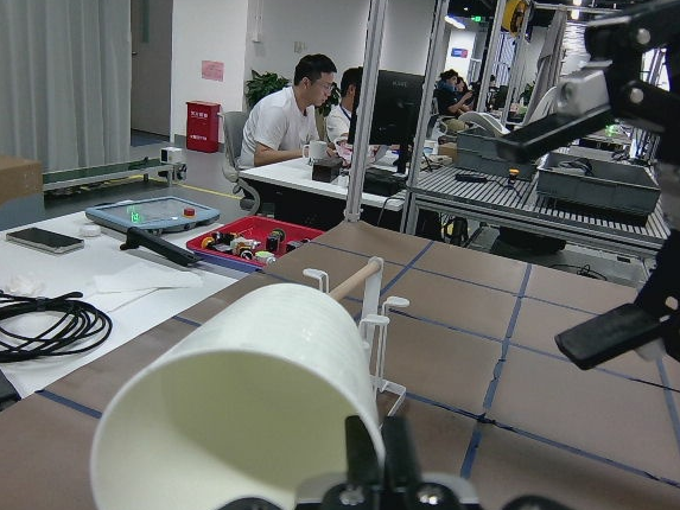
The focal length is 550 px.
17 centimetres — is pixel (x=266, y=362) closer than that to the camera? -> no
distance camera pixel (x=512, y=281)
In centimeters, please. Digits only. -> 118.7
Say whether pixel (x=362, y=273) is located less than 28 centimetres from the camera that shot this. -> no
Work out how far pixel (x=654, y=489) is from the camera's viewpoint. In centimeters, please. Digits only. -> 61.1
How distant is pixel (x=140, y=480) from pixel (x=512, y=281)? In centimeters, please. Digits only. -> 111.0
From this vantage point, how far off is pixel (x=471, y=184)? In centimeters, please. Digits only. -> 216.2
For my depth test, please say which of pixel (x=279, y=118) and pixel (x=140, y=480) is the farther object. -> pixel (x=279, y=118)
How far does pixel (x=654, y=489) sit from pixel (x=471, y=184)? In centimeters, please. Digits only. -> 165.1
